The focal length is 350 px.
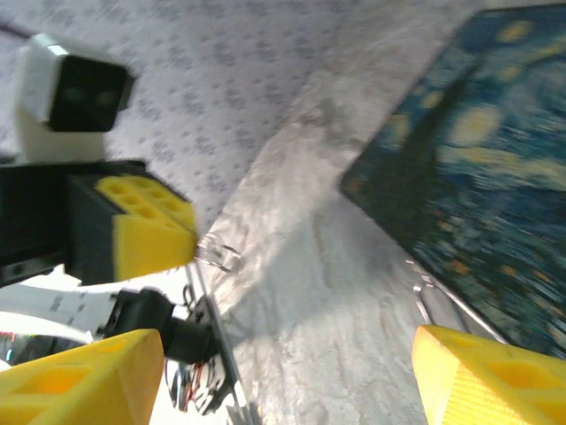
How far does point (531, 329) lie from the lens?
145 mm

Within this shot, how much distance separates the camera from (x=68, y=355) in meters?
0.075

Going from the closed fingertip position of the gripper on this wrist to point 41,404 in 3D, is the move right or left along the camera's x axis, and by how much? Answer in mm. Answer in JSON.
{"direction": "left", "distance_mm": 43}

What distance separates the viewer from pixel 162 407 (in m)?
0.550

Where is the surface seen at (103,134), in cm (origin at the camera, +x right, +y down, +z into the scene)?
(-11.4, -5.0, 21.7)

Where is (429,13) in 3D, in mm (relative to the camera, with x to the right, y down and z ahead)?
(202, -277, 475)

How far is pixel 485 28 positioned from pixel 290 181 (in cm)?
35.5

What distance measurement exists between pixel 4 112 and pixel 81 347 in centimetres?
70.6

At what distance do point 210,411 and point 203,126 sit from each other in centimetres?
51.9

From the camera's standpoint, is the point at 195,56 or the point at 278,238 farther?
the point at 195,56

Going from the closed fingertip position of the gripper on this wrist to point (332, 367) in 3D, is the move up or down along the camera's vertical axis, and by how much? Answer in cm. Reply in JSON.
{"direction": "down", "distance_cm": 11.2}

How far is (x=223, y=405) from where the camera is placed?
16.94 inches

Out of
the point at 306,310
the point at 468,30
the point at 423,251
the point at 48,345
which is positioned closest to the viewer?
the point at 423,251

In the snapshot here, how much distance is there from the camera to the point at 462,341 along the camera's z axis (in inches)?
3.12

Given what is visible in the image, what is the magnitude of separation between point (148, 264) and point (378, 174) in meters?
0.182

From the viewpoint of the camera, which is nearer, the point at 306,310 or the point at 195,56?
the point at 306,310

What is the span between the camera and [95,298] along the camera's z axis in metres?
0.438

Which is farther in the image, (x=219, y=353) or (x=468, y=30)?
(x=219, y=353)

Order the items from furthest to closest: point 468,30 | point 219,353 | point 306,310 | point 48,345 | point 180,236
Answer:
point 48,345 > point 219,353 > point 306,310 > point 468,30 > point 180,236

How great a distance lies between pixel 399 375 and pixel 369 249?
128mm

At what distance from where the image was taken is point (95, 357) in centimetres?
7.4

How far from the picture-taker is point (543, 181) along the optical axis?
0.555ft

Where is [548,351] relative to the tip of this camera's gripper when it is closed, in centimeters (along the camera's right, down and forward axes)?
(10.5, 2.0, 4.4)

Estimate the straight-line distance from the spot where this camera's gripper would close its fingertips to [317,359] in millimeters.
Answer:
278

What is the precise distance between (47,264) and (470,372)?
0.690 feet

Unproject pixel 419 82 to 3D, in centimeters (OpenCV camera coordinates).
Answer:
(11.1, -10.7, 28.1)

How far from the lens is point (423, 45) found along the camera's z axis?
17.80 inches
